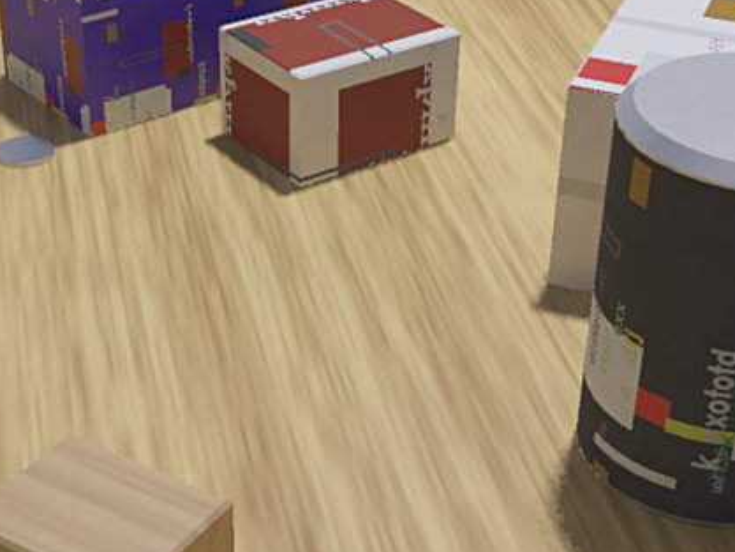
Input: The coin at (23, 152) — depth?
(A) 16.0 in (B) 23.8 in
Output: (B)
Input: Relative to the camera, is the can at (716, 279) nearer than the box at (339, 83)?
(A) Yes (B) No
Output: (A)
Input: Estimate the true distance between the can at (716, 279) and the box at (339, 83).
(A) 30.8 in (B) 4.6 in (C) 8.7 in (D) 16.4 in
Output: (C)
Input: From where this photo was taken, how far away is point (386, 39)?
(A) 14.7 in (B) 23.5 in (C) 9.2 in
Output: (B)
